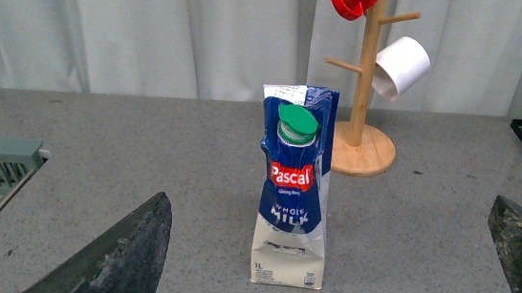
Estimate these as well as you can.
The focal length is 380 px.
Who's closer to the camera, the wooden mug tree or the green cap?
the green cap
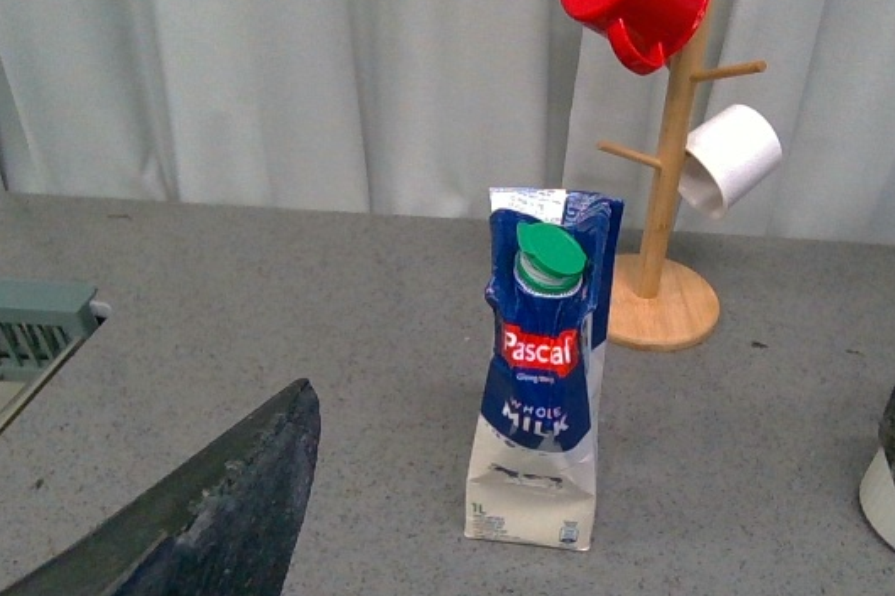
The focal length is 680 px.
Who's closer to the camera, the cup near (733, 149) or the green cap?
the green cap
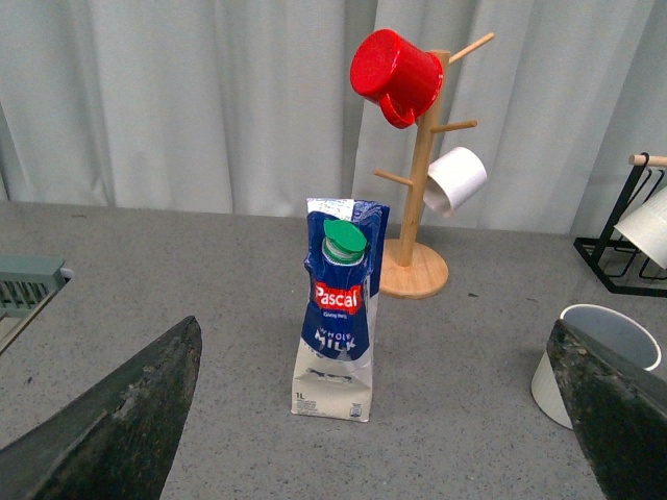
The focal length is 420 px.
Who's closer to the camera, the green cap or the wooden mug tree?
the green cap
